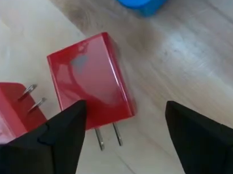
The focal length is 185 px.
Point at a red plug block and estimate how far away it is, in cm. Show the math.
Position in the image: (90, 79)
Endpoints: (60, 107), (124, 84)
Size in the image = sqrt((124 - 60)^2 + (107 - 84)^2) = 68 px
Actual size ≈ 4.2 cm
Depth = focal length * actual size / size in the image = 185 * 4.2 / 68 = 11.4 cm
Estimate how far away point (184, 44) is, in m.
0.123
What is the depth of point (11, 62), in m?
0.159
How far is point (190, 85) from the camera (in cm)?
12.0
